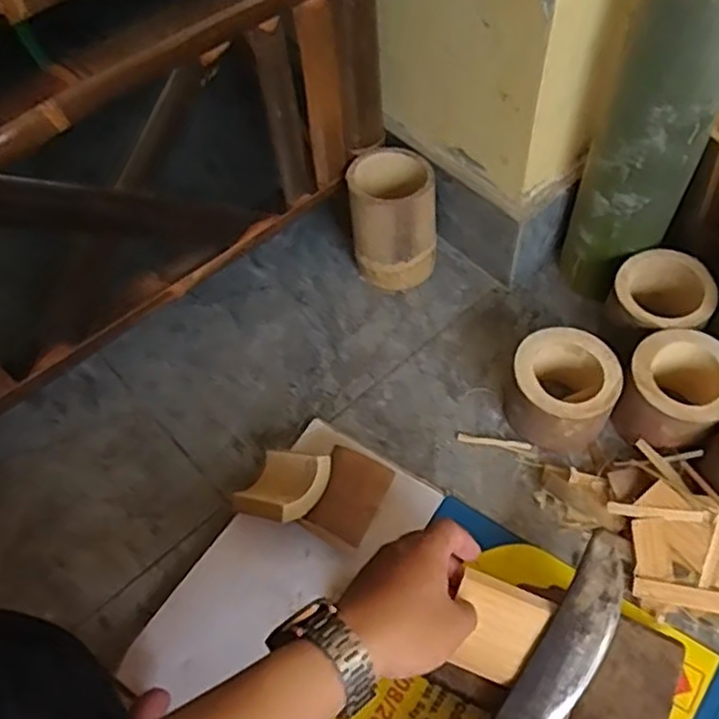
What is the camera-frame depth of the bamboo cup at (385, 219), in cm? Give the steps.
Edge pixels: (385, 147), (402, 291)
Real size parallel to the image plane ≈ 15.0 cm
Size in pixels = √((402 − 385)² + (291 − 147)²) = 145 px
Focal length ≈ 700 px
Depth = focal length × real size ÷ size in pixels = 700 × 15.0 ÷ 145 = 72.4 cm
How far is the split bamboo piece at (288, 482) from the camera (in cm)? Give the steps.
Edge pixels: (233, 494), (323, 493)
Real size parallel to the image plane ≈ 7.6 cm
Size in pixels = √((323 − 233)² + (494 − 493)²) = 90 px
Depth = focal length × real size ÷ size in pixels = 700 × 7.6 ÷ 90 = 59.1 cm
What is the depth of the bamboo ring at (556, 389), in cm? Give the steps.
Edge pixels: (563, 327), (563, 454)
Real size parallel to the image plane ≈ 11.5 cm
Size in pixels = 454 − 327 = 127 px
Depth = focal length × real size ÷ size in pixels = 700 × 11.5 ÷ 127 = 63.4 cm
